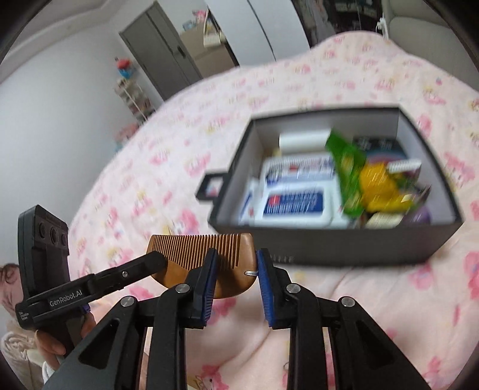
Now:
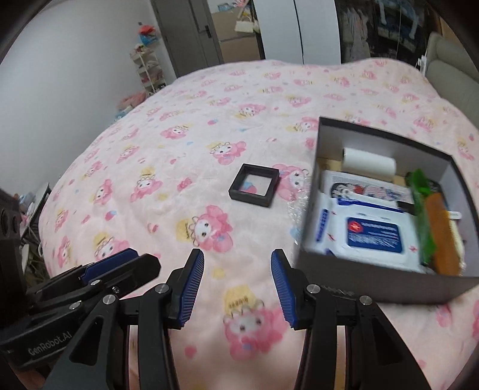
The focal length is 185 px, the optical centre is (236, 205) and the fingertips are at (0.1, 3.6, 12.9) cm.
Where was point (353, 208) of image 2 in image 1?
[277, 185]
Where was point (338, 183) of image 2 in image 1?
[274, 167]
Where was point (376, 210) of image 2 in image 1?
[301, 181]
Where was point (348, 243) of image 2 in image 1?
[265, 214]
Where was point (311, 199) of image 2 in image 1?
[231, 187]
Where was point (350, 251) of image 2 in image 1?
[266, 221]
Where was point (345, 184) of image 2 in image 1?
[281, 166]
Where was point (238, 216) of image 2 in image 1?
[203, 213]
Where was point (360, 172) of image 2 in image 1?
[299, 151]
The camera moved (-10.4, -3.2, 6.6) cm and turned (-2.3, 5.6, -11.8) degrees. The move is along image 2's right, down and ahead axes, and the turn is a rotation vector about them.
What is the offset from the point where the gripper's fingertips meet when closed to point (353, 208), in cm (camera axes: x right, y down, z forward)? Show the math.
In image 1: (277, 185)
Lens distortion: too large to triangulate
Estimated depth ≈ 19.6 cm
Right of the camera ≈ 14.4 cm
Down from the camera ≈ 0.5 cm
Offset = (right, down, depth) - fingertips = (14.4, 0.5, 19.6) - (0.1, 3.6, 12.9) = (14.3, -3.1, 6.7) cm
Would closing now pinch that exact spot? no
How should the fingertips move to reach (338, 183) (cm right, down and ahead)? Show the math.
In image 1: (274, 167)
Lens distortion: too large to triangulate
Estimated depth ≈ 24.5 cm
Right of the camera ≈ 15.2 cm
Down from the camera ≈ -3.2 cm
Offset = (right, down, depth) - fingertips = (15.2, -3.2, 24.5) - (0.1, 3.6, 12.9) = (15.1, -6.8, 11.6) cm
Would closing now pinch that exact spot? no
